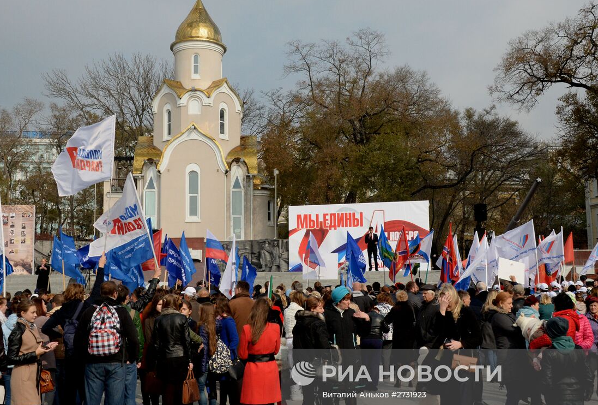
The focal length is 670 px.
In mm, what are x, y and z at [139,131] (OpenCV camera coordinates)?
(-11224, -4977, 46788)

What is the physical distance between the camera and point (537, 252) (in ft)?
63.3

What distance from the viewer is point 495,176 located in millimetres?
45746

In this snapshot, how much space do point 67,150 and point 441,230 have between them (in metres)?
34.7

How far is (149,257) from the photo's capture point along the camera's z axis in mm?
11928

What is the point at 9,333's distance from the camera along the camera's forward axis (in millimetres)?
7304

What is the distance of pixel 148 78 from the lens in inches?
1878

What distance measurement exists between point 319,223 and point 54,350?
22.4 meters

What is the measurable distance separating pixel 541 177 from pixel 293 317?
45828 mm

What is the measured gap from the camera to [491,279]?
61.1 ft

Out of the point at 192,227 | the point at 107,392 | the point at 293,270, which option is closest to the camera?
the point at 107,392

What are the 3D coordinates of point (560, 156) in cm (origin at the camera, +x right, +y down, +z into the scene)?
(1031, -179, 2661)

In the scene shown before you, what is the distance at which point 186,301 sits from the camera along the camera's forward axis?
8.65 metres

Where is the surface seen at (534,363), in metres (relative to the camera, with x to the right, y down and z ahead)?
(2.49, 1.70, 7.10)

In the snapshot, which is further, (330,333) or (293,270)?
(293,270)

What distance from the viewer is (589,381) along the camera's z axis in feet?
22.0

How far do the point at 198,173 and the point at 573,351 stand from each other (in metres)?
33.0

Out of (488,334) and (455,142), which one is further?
(455,142)

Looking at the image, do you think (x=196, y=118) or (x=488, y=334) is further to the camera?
(x=196, y=118)

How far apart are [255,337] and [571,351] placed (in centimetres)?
316

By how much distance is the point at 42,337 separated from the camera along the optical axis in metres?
8.40

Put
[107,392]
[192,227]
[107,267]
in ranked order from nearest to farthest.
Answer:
[107,392]
[107,267]
[192,227]

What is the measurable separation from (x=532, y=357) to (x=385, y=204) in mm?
22732
